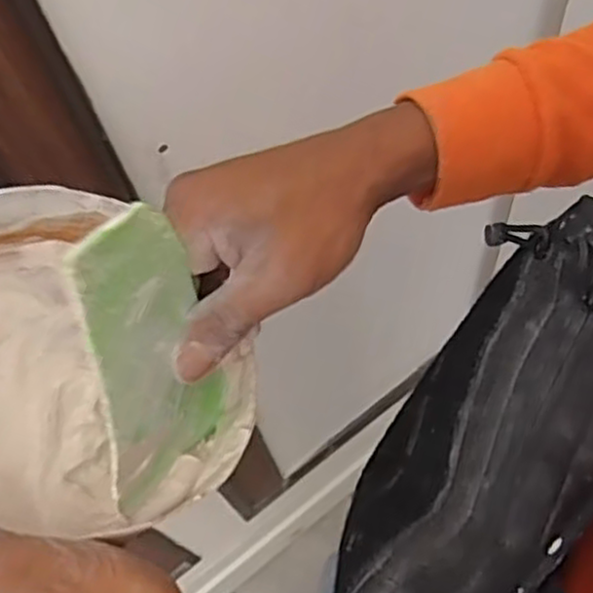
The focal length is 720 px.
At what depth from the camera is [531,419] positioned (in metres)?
0.285

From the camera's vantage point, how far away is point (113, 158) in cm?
52.5

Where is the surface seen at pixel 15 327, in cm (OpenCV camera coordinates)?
(-13.5, 1.3, 37.9)

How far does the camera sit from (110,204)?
0.376m

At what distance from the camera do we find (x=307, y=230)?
30.3 cm

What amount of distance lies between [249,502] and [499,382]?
1.242 metres

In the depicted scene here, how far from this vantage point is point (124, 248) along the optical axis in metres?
0.268

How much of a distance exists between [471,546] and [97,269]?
166 mm

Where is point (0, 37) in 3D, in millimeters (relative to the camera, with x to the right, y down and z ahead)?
(-164, -147, 416)

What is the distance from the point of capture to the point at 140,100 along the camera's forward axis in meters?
0.531

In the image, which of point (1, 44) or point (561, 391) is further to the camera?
point (1, 44)

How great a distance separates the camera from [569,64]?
0.320 metres

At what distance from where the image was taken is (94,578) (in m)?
0.293

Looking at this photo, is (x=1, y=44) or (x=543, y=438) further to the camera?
(x=1, y=44)

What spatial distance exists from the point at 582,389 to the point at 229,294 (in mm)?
151

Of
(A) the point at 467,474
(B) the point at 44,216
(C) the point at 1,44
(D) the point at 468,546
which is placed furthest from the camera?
(C) the point at 1,44

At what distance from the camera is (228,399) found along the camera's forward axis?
380 millimetres

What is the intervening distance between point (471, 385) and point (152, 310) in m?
0.140

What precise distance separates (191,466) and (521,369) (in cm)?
15.7

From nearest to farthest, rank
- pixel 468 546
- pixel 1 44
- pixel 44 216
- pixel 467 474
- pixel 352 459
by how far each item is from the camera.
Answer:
pixel 468 546 < pixel 467 474 < pixel 44 216 < pixel 1 44 < pixel 352 459

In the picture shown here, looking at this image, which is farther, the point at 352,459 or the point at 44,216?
the point at 352,459

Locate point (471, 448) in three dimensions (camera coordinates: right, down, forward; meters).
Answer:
(0.074, 0.062, 0.300)

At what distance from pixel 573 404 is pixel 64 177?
38.6 cm
